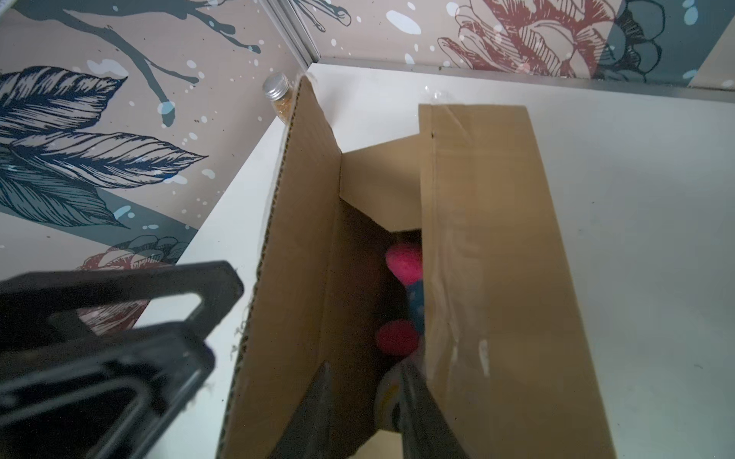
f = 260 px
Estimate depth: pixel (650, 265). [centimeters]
About 23.2 centimeters.
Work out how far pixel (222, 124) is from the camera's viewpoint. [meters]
About 0.547 meters.
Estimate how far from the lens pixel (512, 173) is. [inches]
About 5.4 inches.
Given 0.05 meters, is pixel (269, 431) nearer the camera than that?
No.
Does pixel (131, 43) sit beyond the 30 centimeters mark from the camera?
Yes.
